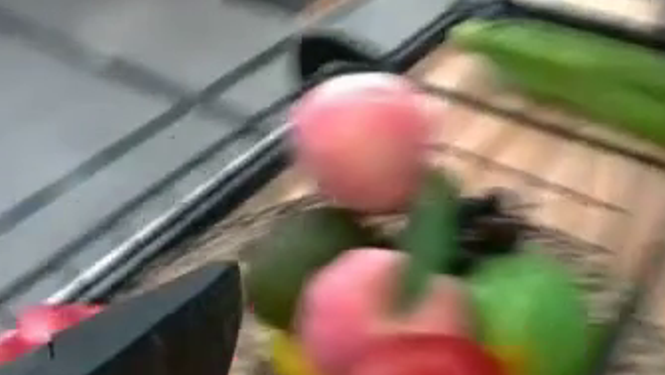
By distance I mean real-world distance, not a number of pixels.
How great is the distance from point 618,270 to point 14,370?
40.8 cm

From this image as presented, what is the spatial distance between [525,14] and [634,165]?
8.84 inches

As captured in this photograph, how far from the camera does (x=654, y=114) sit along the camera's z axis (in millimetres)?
500

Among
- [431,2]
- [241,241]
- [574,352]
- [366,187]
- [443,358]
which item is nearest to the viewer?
[443,358]

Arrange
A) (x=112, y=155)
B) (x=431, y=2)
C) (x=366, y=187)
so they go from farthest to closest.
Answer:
(x=431, y=2) → (x=112, y=155) → (x=366, y=187)

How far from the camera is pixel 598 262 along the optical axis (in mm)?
418

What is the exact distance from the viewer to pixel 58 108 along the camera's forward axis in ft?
7.229

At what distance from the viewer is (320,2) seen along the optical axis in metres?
2.617

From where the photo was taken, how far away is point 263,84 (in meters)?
2.199

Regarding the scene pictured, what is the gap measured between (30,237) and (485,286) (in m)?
1.641

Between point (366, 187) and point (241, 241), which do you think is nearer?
point (366, 187)

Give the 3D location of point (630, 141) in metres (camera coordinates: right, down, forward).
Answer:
(0.251, -0.039, 0.511)

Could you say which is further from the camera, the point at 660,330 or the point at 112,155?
the point at 112,155

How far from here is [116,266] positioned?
1.493ft

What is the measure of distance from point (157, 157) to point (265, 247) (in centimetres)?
166.0

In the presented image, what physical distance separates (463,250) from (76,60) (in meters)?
2.373

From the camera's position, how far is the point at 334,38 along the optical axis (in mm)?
579

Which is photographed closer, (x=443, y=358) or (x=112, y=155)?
(x=443, y=358)

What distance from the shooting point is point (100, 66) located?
2.396 m

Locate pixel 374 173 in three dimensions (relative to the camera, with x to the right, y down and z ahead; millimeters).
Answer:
(22, -7, 325)

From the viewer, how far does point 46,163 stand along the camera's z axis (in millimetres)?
1966

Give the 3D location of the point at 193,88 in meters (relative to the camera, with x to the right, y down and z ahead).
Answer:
(-0.446, -0.328, 2.213)

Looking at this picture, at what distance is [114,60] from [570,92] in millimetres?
2141
